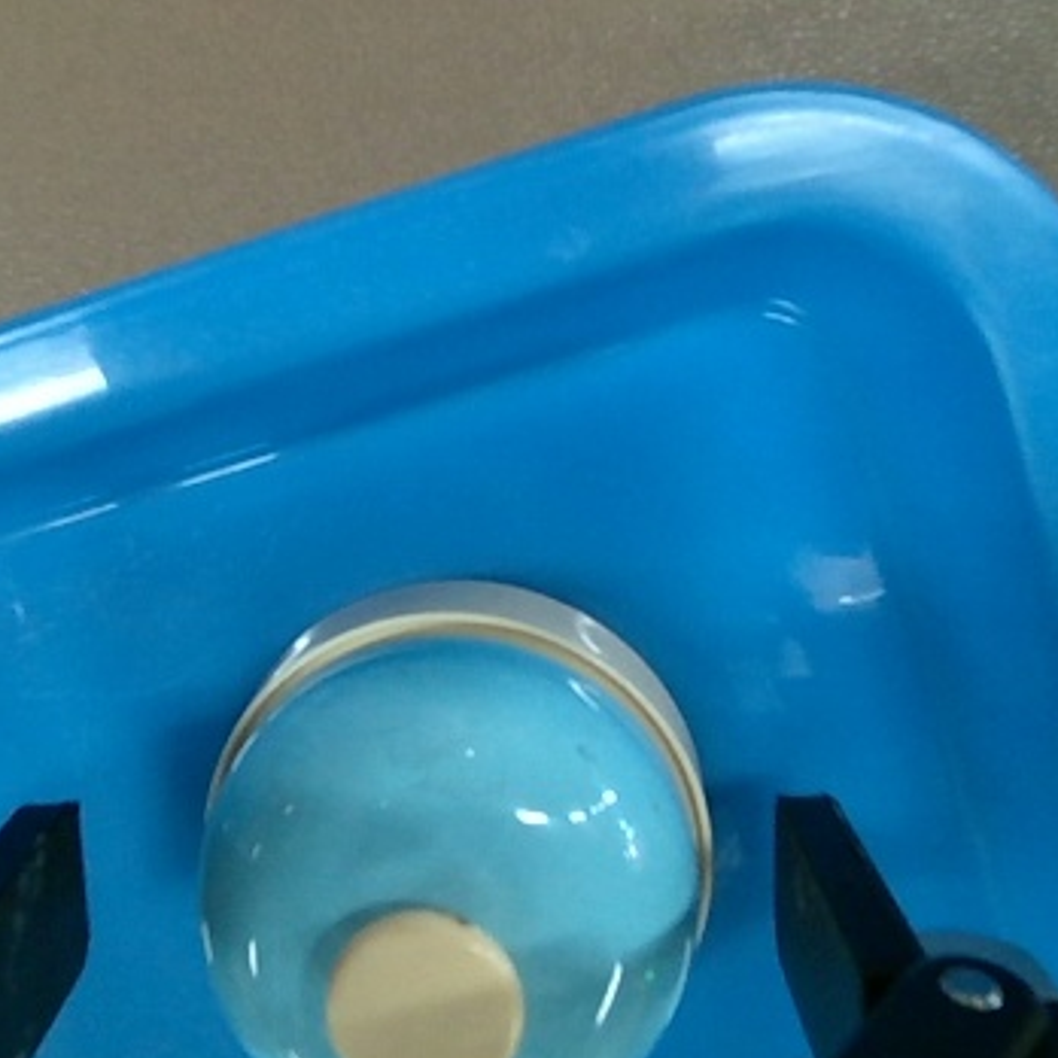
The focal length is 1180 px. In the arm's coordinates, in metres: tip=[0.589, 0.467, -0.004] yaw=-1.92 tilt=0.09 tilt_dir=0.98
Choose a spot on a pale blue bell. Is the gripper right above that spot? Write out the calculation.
Pale blue bell: at (454, 858)
Spot straight below the gripper: (427, 819)
Error right in the image ≈ 0.009 m
Error up in the image ≈ 0.015 m, ignoring height (the point only appears below the landing spot because of the viewpoint)
Image right, in the arm's axes = (cos(yaw), sin(yaw)) = (cos(-1.92), sin(-1.92)) = (-0.342, -0.940)
Image up, in the arm's axes = (-sin(yaw), cos(yaw)) = (0.940, -0.342)
Move = error right × image right + error up × image up = 0.009 × (-0.342, -0.940) + 0.015 × (0.940, -0.342) = (0.011, -0.014) m
Target = tip + move = (0.589, 0.467) + (0.011, -0.014) = (0.600, 0.453) m
Length of the move = √(0.011² + (-0.014)²) = 0.018 m
Lined up (within 0.02 m)? 0.018 < 0.02, so yes
